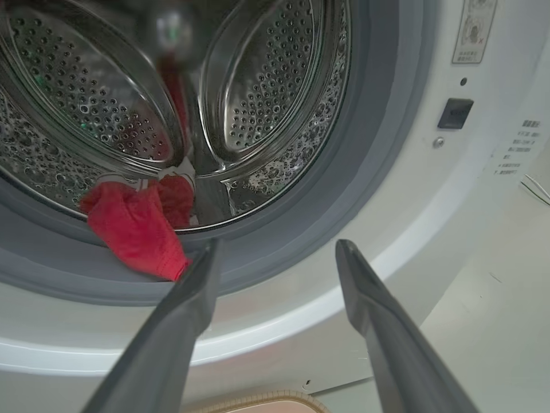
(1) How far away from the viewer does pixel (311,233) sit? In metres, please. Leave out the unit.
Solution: 0.222
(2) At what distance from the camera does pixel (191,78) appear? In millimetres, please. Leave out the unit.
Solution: 441
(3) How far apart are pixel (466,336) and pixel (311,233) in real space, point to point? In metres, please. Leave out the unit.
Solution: 0.550
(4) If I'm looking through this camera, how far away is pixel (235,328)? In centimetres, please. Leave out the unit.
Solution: 27.9
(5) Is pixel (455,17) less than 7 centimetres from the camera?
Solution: no
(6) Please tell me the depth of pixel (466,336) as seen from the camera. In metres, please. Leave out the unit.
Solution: 0.558
